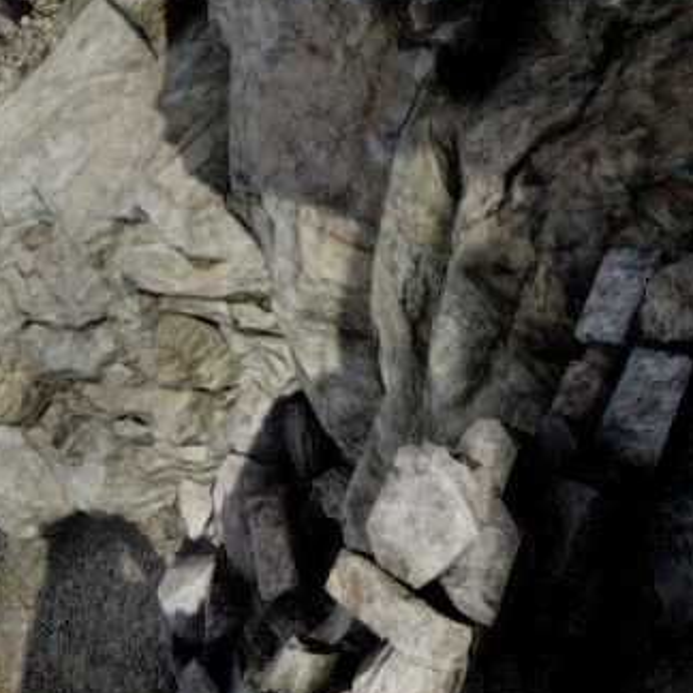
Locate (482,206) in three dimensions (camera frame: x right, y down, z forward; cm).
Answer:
(41, -43, 209)

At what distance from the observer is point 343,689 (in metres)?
1.21

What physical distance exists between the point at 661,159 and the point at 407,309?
1100 mm

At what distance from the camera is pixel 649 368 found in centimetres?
148

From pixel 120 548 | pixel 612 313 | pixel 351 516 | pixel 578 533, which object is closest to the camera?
pixel 578 533

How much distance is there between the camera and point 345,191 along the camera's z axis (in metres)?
4.47

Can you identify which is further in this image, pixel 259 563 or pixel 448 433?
pixel 259 563

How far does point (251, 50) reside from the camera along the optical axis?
17.7ft

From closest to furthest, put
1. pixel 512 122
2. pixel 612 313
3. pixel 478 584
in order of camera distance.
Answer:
pixel 478 584
pixel 612 313
pixel 512 122

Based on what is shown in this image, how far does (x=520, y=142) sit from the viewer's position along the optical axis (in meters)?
2.04

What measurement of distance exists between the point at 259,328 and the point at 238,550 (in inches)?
115

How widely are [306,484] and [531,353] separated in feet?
22.5

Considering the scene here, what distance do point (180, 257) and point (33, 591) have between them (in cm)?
1089

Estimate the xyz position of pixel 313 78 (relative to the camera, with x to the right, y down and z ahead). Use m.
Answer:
(-0.24, -1.92, 4.69)

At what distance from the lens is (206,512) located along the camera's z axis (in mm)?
10869

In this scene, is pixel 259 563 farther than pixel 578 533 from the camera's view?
Yes

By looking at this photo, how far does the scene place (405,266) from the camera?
8.59 ft

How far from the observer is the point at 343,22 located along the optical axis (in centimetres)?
438

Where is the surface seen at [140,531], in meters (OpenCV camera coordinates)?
(-3.80, 3.31, 12.61)

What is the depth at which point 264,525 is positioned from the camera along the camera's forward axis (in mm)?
8075

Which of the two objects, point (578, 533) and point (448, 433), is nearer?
point (578, 533)

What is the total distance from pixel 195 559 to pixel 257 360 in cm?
323

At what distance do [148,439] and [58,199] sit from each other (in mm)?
4172
